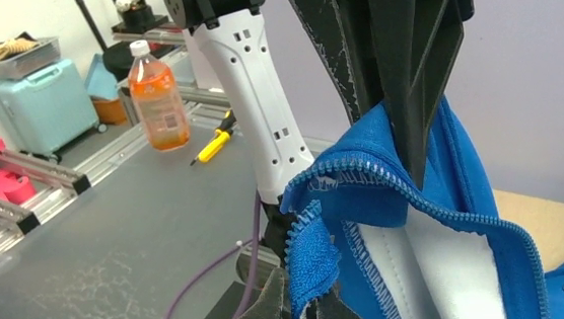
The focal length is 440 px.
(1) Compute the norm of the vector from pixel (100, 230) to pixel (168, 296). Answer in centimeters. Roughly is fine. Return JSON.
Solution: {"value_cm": 21}
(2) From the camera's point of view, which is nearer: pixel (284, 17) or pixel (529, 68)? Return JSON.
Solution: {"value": "pixel (529, 68)"}
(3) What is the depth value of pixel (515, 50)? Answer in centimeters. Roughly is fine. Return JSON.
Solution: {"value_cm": 58}
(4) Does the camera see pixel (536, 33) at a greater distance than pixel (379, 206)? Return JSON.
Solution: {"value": true}
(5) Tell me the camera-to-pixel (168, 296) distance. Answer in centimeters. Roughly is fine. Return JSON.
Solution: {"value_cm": 58}
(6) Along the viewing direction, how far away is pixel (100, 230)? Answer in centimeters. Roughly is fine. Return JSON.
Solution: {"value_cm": 72}
